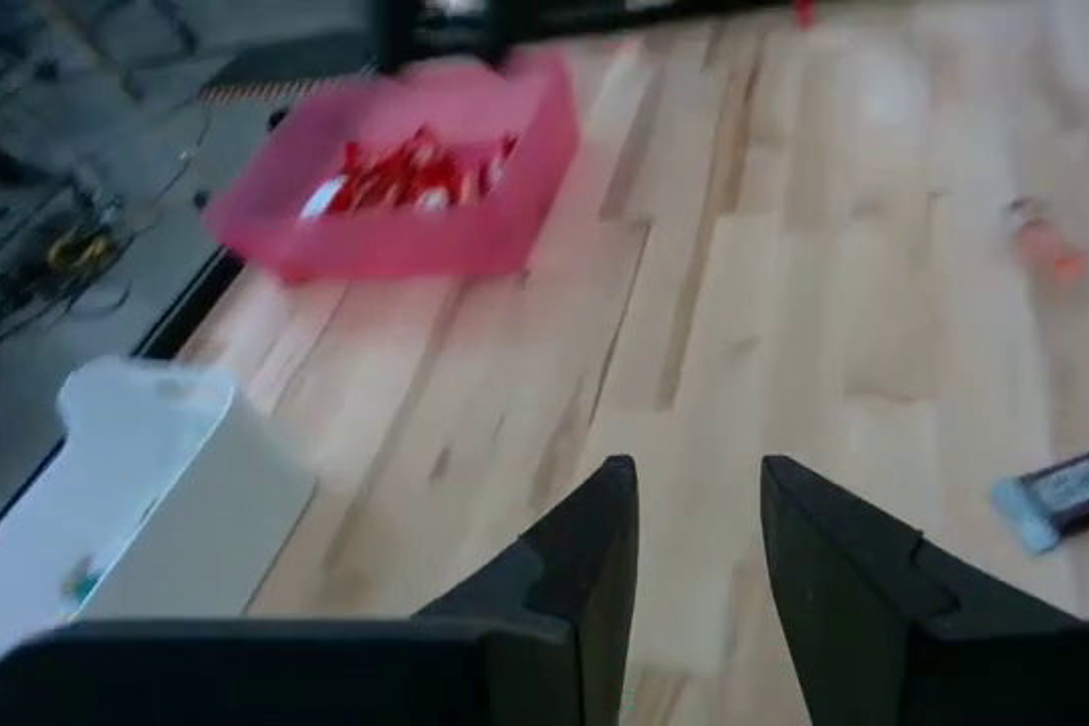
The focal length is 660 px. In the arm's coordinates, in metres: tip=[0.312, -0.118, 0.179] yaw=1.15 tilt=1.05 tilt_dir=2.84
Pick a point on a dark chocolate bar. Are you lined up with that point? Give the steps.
Dark chocolate bar: at (1063, 497)
Spot straight below the gripper: (765, 722)
Gap right in the image ≈ 0.131 m
Gap up in the image ≈ 0.075 m
Image right, in the arm's axes = (cos(yaw), sin(yaw)) = (cos(1.15), sin(1.15)) = (0.408, 0.913)
Image up, in the arm's axes = (-sin(yaw), cos(yaw)) = (-0.913, 0.408)
Move = gap right × image right + gap up × image up = 0.131 × (0.408, 0.913) + 0.075 × (-0.913, 0.408) = (-0.015, 0.150) m
Goal = tip + move = (0.312, -0.118) + (-0.015, 0.150) = (0.297, 0.032) m
Distance to move = √((-0.015)² + 0.150²) = 0.151 m
Lined up (within 0.02 m)? 0.151 ≥ 0.02, so no
